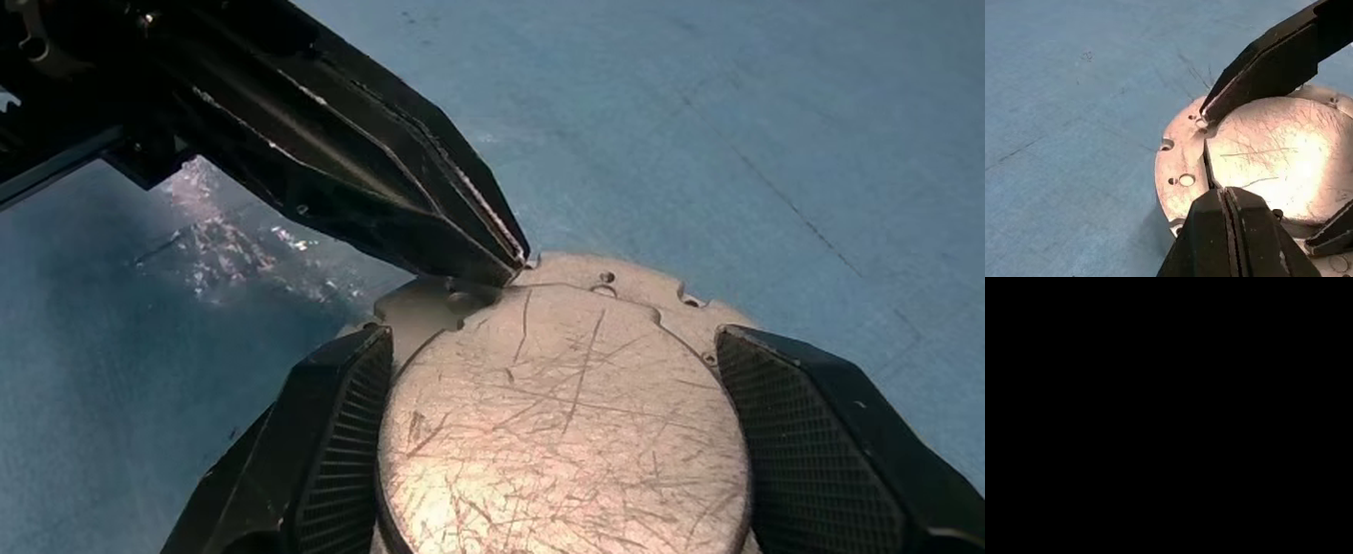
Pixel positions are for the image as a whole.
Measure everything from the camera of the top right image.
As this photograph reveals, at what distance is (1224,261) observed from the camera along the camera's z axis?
2.60 inches

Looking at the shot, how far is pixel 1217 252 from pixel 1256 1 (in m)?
0.276

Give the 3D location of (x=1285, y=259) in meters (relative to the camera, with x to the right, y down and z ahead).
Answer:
(0.022, 0.023, 0.069)

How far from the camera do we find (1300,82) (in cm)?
14.7

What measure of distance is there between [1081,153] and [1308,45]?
0.361 feet

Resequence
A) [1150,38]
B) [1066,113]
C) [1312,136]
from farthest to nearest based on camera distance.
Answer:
[1150,38] → [1066,113] → [1312,136]

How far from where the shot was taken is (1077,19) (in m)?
0.273

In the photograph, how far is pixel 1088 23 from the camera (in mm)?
270

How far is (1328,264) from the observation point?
0.322 ft

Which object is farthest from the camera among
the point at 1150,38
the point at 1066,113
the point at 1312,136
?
the point at 1150,38

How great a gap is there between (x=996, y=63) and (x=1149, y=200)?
140 millimetres

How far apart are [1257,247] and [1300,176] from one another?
0.049m

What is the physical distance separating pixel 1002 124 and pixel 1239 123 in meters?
0.129

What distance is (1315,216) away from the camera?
0.336 ft

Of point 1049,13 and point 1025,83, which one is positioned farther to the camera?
point 1049,13

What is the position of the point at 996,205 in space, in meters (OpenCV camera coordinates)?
(-0.072, 0.028, 0.160)

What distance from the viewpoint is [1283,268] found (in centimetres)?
6.7

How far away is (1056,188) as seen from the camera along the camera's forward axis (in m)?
0.166

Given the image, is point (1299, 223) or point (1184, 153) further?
point (1184, 153)

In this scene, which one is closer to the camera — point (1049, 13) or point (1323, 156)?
point (1323, 156)

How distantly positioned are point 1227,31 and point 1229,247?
0.224 m

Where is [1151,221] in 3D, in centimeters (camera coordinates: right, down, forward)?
(-0.7, 3.4, 15.4)

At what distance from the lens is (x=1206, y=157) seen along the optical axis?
125 mm
